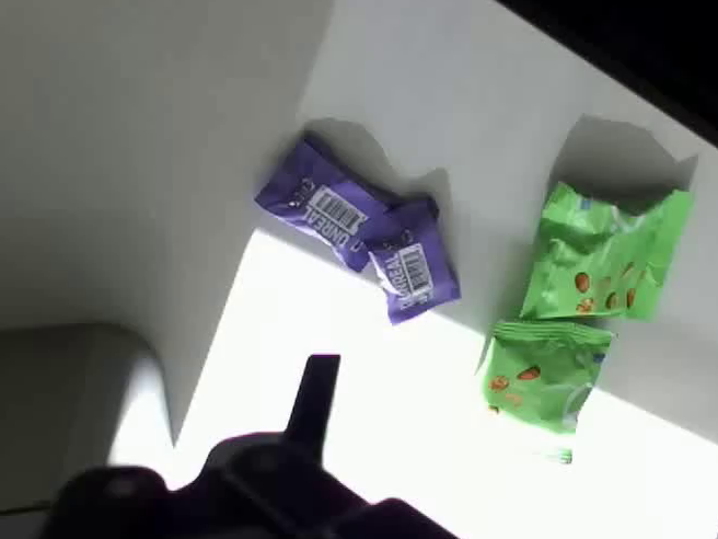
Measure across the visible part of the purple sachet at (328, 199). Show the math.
True size ~ 5.7 cm
Edges: (279, 166), (366, 225)
Apparent size = sqrt((366 - 279)**2 + (225 - 166)**2) = 105 px
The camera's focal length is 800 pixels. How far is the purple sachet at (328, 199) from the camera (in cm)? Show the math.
Distance = focal length * true size / apparent size = 800 * 5.7 / 105 = 43.4 cm
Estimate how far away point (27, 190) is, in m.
0.410
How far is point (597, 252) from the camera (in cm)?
47.2
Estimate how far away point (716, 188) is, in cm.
50.7
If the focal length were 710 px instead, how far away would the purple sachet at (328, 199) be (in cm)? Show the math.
Distance = focal length * true size / apparent size = 710 * 5.7 / 105 = 38.5 cm
